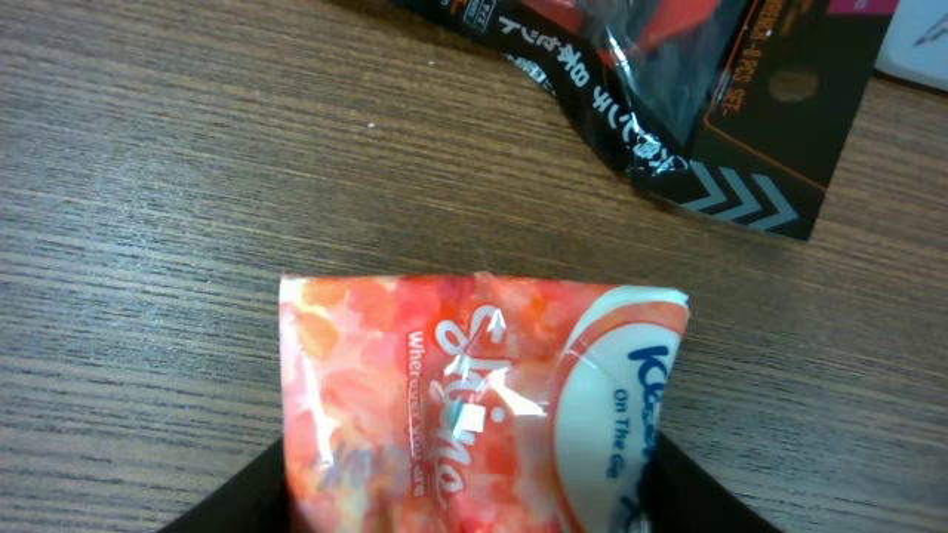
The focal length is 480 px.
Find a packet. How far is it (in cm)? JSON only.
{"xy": [476, 382], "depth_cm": 6.8}
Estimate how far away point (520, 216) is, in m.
0.115
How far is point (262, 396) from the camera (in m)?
0.102
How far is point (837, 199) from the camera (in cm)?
12.8
